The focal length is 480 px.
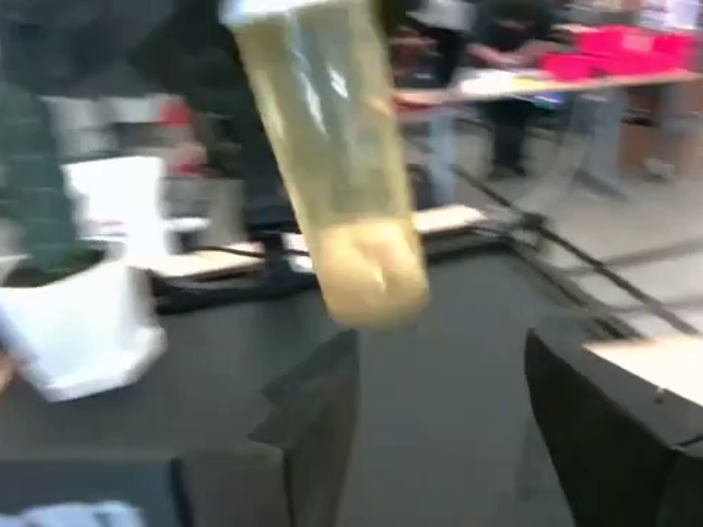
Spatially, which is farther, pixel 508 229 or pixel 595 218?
pixel 595 218

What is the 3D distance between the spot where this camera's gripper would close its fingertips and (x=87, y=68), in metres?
0.107

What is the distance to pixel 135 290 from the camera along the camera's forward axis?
55.7 cm

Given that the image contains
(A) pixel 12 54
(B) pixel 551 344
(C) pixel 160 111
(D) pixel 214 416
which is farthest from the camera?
(C) pixel 160 111

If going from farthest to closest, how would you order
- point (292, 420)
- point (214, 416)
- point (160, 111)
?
point (160, 111) > point (214, 416) > point (292, 420)

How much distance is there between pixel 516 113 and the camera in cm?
320.7

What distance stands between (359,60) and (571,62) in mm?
2916

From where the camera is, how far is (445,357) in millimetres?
534

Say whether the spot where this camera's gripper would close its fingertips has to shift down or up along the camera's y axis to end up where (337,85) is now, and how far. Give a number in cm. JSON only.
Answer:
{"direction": "up", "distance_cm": 5.2}

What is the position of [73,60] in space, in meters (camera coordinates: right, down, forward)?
(-0.065, -0.048, 0.117)

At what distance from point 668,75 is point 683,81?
1.176 ft

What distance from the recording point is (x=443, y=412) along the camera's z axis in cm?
46.4

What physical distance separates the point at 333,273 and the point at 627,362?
27.7 cm

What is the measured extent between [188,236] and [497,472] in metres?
2.551

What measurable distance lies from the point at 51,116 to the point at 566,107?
160.25 inches

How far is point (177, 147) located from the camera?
281.8 centimetres

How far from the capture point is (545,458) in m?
0.402

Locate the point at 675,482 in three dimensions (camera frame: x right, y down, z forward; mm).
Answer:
(39, 27, 53)

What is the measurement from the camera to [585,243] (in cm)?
245.5

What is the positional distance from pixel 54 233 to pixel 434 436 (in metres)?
0.421

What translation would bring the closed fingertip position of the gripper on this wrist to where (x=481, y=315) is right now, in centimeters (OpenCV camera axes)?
(14.7, 4.8, 49.2)

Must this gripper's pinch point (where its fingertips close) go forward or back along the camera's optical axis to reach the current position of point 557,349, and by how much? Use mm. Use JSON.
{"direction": "back", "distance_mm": 20}

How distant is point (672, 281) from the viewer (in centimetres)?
205.5

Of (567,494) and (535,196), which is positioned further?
(535,196)

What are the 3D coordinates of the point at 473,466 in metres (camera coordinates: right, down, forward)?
(0.108, 0.179, 0.407)

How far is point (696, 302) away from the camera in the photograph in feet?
6.244

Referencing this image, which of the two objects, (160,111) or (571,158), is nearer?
(160,111)
